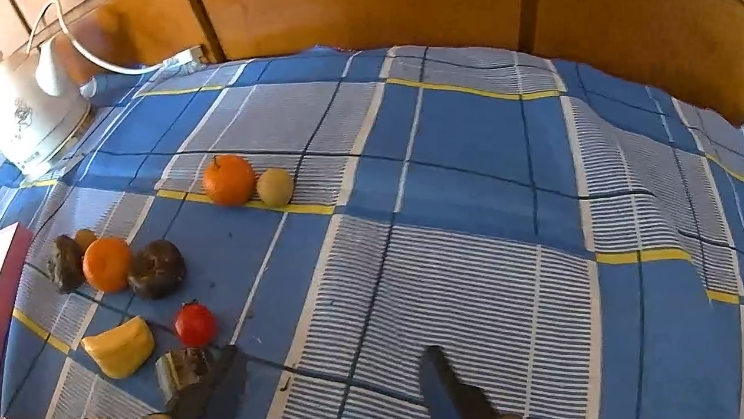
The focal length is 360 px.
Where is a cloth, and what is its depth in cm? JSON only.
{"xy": [602, 251], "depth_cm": 18.9}
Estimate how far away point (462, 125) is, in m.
0.266
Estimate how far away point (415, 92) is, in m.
0.297
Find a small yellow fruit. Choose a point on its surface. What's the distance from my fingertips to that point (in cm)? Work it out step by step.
Where the fingertips would meet: at (334, 354), depth: about 12.9 cm
Small yellow fruit: at (275, 187), depth: about 24.8 cm
Ahead = object depth - fingertip depth = 24.8 - 12.9 = 11.9 cm
Right of the fingertips: about -4.1 cm
Down from the fingertips: about -8.3 cm
Straight-line distance = sqrt(ahead^2 + right^2 + down^2) = sqrt(11.9^2 + (-4.1)^2 + (-8.3)^2) = 15.1 cm
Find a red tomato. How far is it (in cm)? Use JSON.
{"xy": [196, 326], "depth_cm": 20.0}
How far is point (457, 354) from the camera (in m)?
0.180
